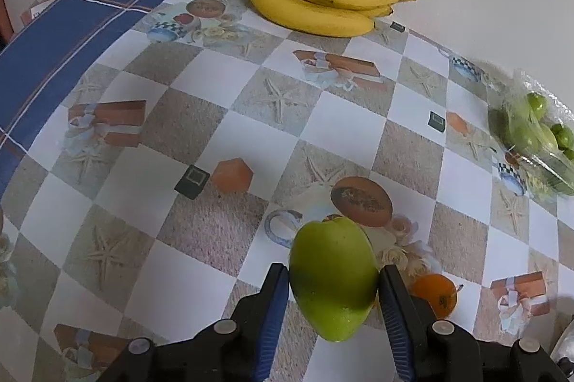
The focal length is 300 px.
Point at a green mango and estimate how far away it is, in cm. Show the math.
Position in the image: (332, 278)
Edge pixels: (292, 291), (376, 266)
Apparent size = √((376 - 292)² + (291 - 266)²) = 88 px
Actual size ≈ 3.5 cm
Distance = focal length × actual size / apparent size = 300 × 3.5 / 88 = 11.9 cm
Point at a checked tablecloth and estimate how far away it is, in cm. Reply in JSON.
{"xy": [210, 81], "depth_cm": 24.2}
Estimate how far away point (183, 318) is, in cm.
16.7
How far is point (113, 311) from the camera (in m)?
0.153
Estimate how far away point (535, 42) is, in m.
0.305
